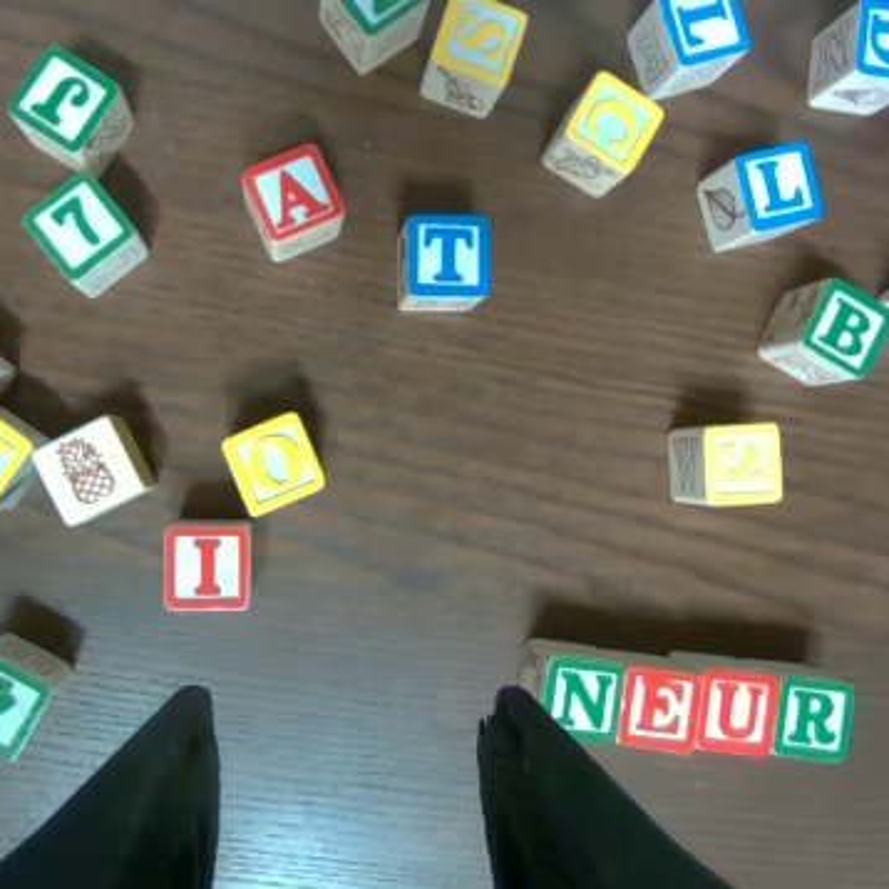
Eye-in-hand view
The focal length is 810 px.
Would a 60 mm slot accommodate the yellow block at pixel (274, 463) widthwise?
yes
